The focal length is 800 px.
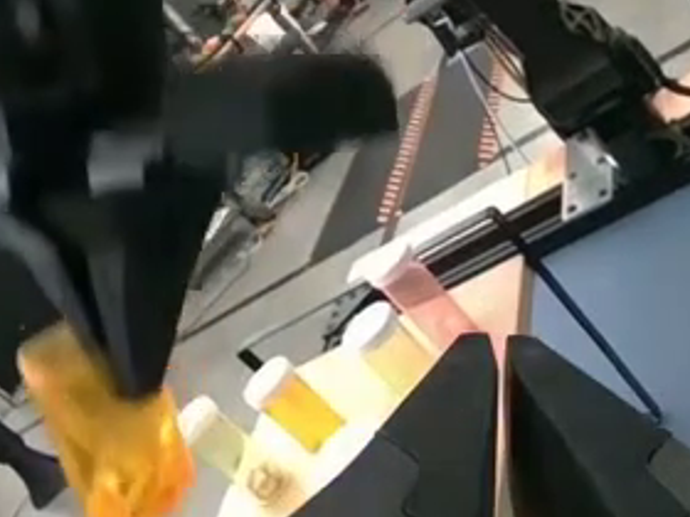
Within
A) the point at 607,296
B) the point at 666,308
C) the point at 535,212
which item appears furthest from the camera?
the point at 535,212

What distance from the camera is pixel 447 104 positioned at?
150.09 inches

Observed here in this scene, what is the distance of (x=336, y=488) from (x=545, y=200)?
69.0cm

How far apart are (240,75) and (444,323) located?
229mm

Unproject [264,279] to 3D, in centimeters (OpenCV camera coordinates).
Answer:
(-36.4, 9.5, 381.8)

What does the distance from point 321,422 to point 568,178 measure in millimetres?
426

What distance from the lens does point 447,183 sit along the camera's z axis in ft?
10.29

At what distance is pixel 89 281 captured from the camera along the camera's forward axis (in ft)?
0.86

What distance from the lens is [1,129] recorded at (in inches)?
9.36

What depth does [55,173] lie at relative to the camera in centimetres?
24.9

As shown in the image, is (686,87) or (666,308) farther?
(686,87)

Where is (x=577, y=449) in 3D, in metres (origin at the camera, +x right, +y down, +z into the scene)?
(0.021, 0.017, 0.070)

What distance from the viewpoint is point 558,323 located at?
61.1cm

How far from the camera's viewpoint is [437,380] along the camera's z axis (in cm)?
9.0

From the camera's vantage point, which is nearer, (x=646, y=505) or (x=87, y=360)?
(x=646, y=505)

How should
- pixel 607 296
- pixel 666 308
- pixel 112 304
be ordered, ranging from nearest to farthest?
1. pixel 112 304
2. pixel 666 308
3. pixel 607 296

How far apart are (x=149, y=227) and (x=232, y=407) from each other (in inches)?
113.60

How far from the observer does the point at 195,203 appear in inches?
10.30

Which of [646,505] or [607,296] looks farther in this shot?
[607,296]

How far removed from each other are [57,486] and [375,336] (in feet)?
12.29

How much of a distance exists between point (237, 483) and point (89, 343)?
18.4 cm

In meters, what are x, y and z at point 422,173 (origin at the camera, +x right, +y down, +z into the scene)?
(0.341, -0.367, 3.418)

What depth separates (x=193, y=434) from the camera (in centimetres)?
40.5
